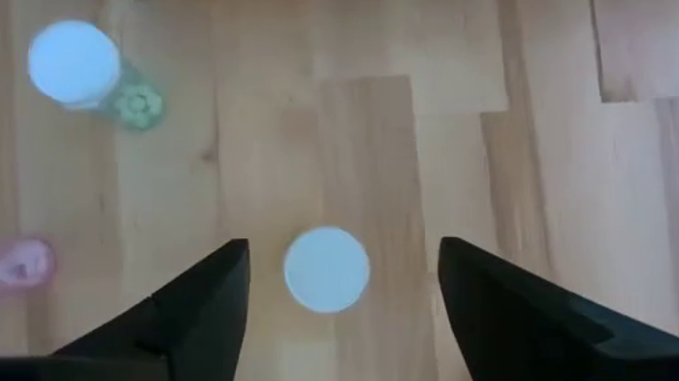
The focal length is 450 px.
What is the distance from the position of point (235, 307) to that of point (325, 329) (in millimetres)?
116

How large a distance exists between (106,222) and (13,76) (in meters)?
0.079

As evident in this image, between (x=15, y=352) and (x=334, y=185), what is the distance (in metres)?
0.157

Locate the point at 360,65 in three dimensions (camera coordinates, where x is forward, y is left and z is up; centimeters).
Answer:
(20.3, -0.9, 5.7)

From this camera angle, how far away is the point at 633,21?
215mm

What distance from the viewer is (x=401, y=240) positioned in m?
0.201

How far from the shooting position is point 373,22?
0.670 ft

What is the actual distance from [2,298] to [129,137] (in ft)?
0.294

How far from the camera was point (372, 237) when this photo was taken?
0.200m

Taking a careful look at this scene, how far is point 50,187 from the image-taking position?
0.618 feet

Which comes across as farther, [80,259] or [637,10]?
[637,10]

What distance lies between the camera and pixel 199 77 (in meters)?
0.196

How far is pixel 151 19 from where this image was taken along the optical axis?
0.195m

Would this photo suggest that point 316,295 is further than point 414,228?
No

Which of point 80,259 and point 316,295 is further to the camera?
point 80,259

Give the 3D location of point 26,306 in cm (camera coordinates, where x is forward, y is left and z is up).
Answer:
(18.6, 13.7, -5.1)

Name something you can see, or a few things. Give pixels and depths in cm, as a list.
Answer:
- white-capped bottle [328, 270]: 14.1 cm
- greenish bottle [74, 63]: 13.4 cm

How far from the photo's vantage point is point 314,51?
20.1 centimetres
